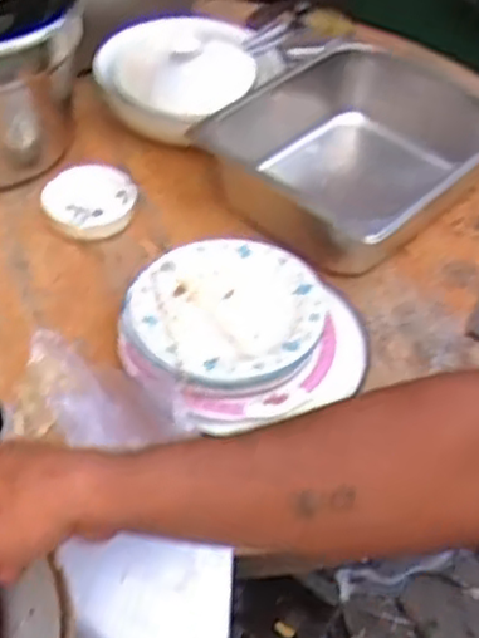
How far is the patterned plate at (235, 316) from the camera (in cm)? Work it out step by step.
Edges: (119, 316), (326, 316)
Physical size: about 19.9 cm
Size in the image = 326 - 119 = 207 px
Focal length: about 890 px
Distance from the camera = focal length * physical size / size in the image = 890 * 19.9 / 207 = 85.6 cm
